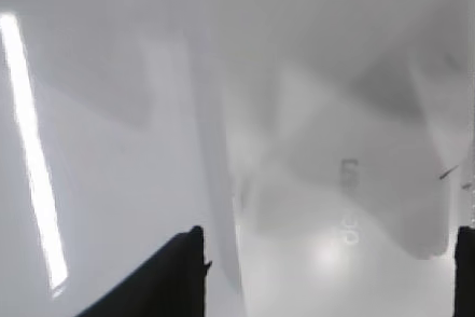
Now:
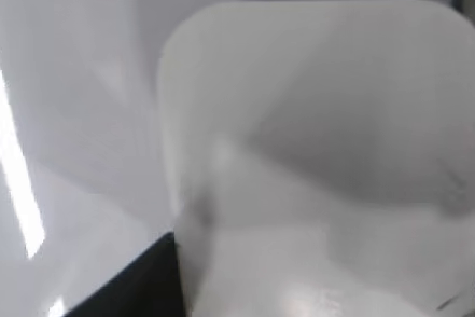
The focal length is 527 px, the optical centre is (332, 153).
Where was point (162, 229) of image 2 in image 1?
[209, 159]
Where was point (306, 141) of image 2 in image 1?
[334, 45]
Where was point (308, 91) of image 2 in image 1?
[336, 3]
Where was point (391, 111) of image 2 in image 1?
[401, 19]
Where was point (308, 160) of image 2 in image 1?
[335, 61]
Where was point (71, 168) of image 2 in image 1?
[139, 103]
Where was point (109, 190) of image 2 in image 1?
[168, 123]
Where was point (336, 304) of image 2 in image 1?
[357, 189]
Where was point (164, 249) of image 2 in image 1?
on the gripper
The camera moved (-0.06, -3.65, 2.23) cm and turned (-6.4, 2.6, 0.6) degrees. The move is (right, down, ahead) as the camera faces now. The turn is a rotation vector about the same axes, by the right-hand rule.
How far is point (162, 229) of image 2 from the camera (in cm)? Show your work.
Same point in image 1: (209, 159)
Lens distortion: small
With the camera's turn undone = (209, 159) rotated by (6.4, -2.6, -0.6) degrees = (183, 101)
Disparity in y = 101 - 229 = -128 px
Pixels from centre = 101 - 153 = -52 px
Depth = (focal length × move down - pixels from centre × move ahead) / disparity = (527 × (-3.65) - (-52) × 2.23) / (-128) = (-1923.55 - (-115.96)) / (-128) = -1807.59 / (-128) = 14.1 cm
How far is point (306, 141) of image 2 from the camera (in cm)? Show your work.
Same point in image 1: (334, 45)
Lens distortion: small
With the camera's turn undone = (334, 45) rotated by (6.4, -2.6, -0.6) degrees = (308, -18)
Disparity in y = -18 - 141 = -159 px
Pixels from centre = -18 - 153 = -171 px
Depth = (focal length × move down - pixels from centre × move ahead) / disparity = (527 × (-3.65) - (-171) × 2.23) / (-159) = (-1923.55 - (-381.33)) / (-159) = -1542.22 / (-159) = 9.7 cm
